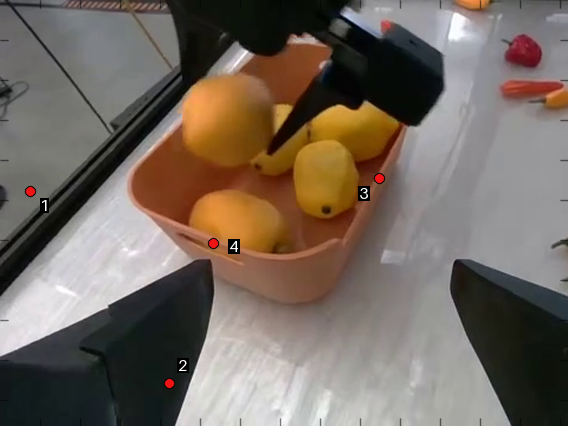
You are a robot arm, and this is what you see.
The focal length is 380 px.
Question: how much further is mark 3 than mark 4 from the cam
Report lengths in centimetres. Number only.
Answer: 4.6

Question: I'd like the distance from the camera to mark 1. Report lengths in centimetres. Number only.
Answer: 177.9

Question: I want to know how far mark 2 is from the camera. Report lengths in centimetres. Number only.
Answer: 8.1

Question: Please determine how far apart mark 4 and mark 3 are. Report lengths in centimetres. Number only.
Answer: 11.7

